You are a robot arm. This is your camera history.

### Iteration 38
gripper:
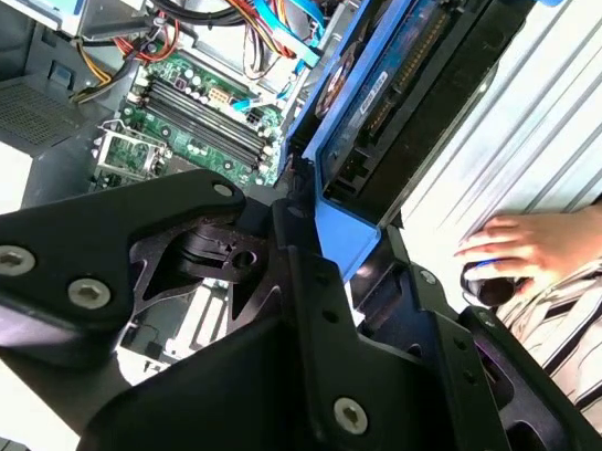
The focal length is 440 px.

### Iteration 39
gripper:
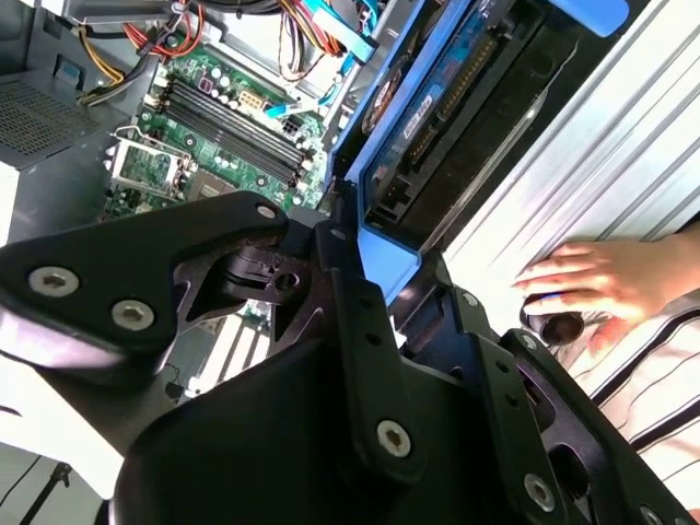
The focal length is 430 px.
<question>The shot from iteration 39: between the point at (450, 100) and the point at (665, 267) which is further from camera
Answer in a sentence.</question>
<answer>Ranking the point at (450, 100) and the point at (665, 267) by depth, the farther comes out as the point at (665, 267).</answer>
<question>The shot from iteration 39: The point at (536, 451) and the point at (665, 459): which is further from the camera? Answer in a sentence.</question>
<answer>From the camera's viewpoint, the farther of the point at (536, 451) and the point at (665, 459) is the point at (665, 459).</answer>
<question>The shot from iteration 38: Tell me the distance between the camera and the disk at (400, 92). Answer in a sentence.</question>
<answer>Relative to the camera, the disk at (400, 92) sits at a depth of 127 millimetres.</answer>
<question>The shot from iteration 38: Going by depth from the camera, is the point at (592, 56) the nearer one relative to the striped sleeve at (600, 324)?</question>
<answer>yes</answer>
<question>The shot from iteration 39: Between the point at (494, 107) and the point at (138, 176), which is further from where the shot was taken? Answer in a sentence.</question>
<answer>Depth comparison of the point at (138, 176) and the point at (494, 107): the farther is the point at (138, 176).</answer>
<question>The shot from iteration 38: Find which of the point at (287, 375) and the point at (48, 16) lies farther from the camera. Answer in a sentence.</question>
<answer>Out of the point at (287, 375) and the point at (48, 16), the one further from the camera is the point at (48, 16).</answer>
